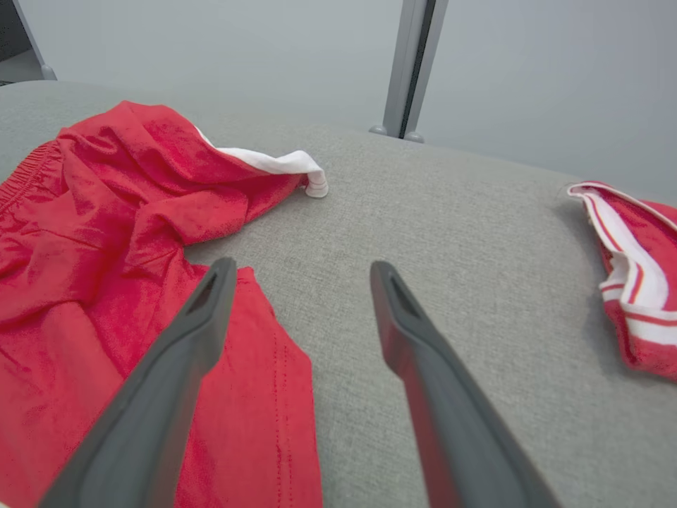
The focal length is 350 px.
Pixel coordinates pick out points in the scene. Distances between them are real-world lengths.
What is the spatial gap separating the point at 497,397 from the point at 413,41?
0.58 meters

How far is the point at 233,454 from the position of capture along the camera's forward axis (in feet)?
0.49

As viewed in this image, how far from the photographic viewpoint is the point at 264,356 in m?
0.18

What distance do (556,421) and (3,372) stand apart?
28.2 cm

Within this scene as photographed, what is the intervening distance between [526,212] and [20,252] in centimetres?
37.8

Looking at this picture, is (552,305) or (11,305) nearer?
(11,305)

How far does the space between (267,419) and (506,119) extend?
0.63 metres

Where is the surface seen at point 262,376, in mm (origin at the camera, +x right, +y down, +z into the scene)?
(-38, 61, 171)

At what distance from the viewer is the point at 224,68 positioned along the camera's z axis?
71.1 cm

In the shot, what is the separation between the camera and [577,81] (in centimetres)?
54.0

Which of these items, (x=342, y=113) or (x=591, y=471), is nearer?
(x=591, y=471)

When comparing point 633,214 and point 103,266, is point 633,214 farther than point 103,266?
Yes

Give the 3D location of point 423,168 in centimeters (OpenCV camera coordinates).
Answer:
(8.3, -8.5, 34.8)

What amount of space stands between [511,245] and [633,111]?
1.531ft

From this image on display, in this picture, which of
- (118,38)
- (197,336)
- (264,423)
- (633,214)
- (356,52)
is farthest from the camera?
(118,38)

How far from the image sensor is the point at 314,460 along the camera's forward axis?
5.92 inches

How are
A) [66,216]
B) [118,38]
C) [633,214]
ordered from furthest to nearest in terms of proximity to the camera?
1. [118,38]
2. [633,214]
3. [66,216]

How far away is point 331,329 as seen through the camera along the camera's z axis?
0.20 meters

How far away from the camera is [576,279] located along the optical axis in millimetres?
250

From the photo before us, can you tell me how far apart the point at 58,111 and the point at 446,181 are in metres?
0.47

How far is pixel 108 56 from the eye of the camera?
0.80 meters

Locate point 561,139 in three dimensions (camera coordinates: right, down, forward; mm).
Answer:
(371, -192, 601)

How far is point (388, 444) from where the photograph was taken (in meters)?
0.17
